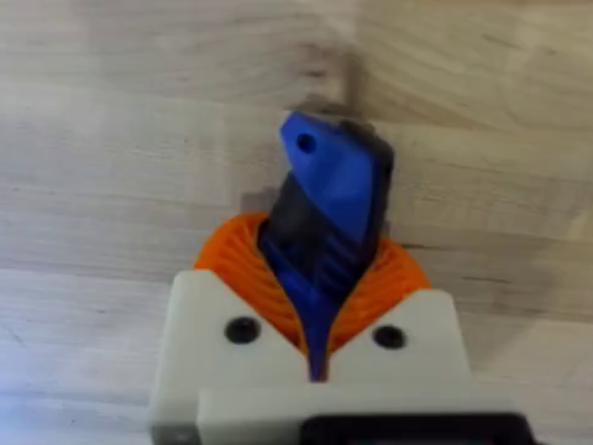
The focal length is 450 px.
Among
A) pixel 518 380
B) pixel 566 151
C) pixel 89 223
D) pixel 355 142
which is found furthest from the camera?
pixel 518 380

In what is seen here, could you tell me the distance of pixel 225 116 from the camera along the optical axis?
19.1cm

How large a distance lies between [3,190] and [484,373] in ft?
0.841

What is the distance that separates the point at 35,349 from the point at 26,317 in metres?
0.021

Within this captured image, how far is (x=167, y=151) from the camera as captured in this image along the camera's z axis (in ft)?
0.650

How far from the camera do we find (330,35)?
177mm

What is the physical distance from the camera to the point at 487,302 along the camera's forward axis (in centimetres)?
22.5

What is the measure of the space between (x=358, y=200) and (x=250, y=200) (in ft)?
0.186

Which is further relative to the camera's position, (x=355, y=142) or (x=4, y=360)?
(x=4, y=360)

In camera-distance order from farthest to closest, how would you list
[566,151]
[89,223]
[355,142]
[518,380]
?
[518,380]
[89,223]
[566,151]
[355,142]

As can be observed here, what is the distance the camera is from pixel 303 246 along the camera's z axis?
0.181 meters

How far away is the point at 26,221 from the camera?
214mm

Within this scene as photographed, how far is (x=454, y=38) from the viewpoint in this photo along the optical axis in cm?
17.6

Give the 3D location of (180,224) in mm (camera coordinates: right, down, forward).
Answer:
(-54, 1, 212)

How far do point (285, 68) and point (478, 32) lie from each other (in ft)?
0.253

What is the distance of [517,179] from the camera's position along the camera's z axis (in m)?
0.198

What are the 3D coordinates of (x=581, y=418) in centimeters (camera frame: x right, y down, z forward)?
(16.2, 11.1, 25.3)

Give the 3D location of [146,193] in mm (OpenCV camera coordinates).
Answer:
(-68, -13, 207)

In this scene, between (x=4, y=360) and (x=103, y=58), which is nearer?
(x=103, y=58)

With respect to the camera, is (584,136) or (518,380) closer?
(584,136)

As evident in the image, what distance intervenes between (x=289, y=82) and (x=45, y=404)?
22.6 centimetres

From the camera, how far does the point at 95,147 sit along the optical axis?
0.199 meters

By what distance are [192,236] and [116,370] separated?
9.4 centimetres
